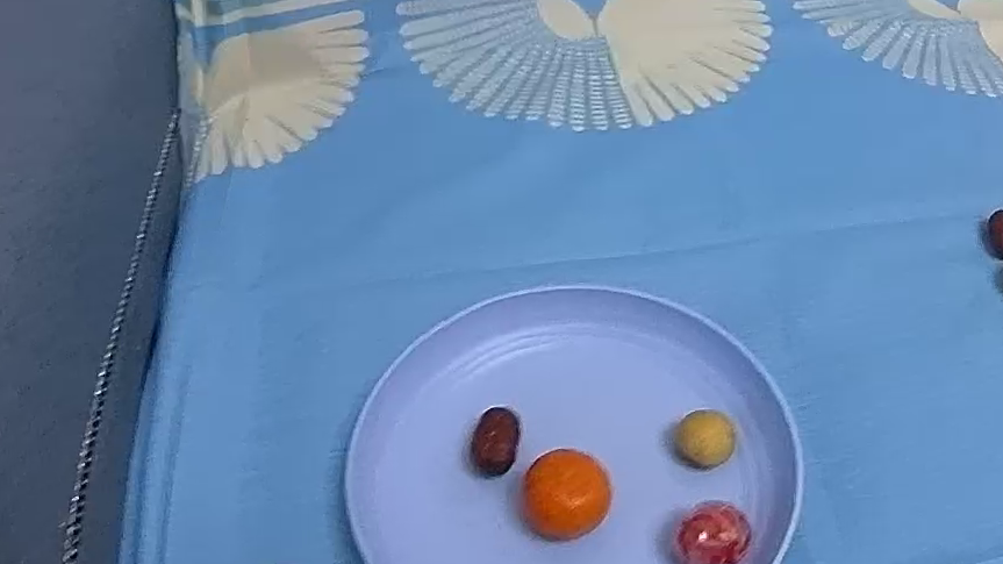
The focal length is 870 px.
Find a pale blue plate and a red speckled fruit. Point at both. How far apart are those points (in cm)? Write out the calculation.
Pale blue plate: at (399, 522), depth ~ 36.7 cm
Red speckled fruit: at (713, 536), depth ~ 34.4 cm
Gap across the image ~ 13.4 cm
Depth gap = 36.7 - 34.4 = 2.3 cm
Total distance = sqrt(gap across the image**2 + depth gap**2) = sqrt(13.4**2 + 2.3**2) = 13.6 cm
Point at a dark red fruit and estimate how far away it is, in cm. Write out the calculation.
Pixel: (494, 441)
Edges: (486, 477), (502, 407)
Apparent size = sqrt((502 - 486)**2 + (477 - 407)**2) = 72 px
Physical size ~ 3.3 cm
Distance from the camera = focal length * physical size / apparent size = 870 * 3.3 / 72 = 39.9 cm
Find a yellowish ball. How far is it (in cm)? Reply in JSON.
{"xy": [703, 437], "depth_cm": 38.4}
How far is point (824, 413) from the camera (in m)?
0.413
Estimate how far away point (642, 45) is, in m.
0.593
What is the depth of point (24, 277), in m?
0.328
